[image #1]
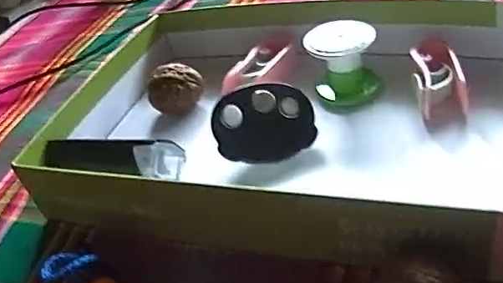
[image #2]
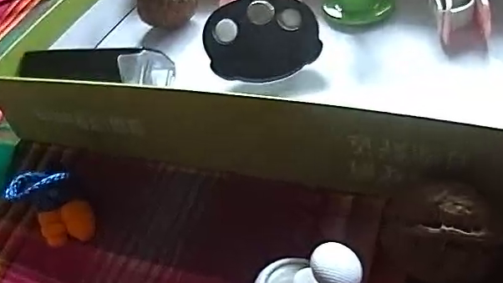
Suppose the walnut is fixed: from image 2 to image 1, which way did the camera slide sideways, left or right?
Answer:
Right
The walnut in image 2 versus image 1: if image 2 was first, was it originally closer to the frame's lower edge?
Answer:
Yes
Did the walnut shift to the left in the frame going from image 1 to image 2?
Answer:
No
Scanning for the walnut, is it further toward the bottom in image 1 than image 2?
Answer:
No
